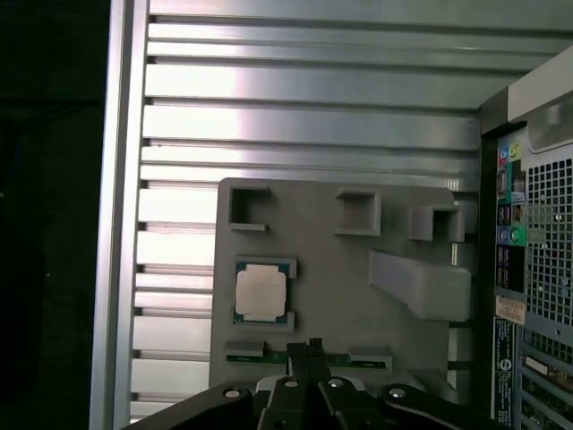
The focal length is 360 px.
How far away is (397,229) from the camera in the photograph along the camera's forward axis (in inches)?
12.86

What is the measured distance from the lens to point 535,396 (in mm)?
283

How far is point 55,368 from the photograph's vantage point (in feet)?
3.861

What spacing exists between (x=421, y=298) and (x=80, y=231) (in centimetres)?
125.6

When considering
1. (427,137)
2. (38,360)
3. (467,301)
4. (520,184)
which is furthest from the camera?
(38,360)

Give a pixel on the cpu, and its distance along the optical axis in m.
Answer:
[262, 292], 0.310 m

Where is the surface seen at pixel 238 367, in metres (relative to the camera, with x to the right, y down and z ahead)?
(-0.042, 0.135, 0.321)

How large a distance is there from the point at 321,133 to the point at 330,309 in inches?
6.47

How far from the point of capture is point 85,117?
1188mm

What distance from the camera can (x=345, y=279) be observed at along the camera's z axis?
1.067ft

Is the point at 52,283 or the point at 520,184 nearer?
the point at 520,184

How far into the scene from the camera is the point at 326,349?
1.062 feet

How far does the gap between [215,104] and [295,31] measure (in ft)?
0.343

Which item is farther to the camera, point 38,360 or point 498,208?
point 38,360

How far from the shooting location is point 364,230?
11.32 inches

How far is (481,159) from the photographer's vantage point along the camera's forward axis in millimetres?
318

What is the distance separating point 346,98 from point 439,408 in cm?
29.2

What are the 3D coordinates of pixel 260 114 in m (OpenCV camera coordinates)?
(-0.022, -0.099, 0.337)
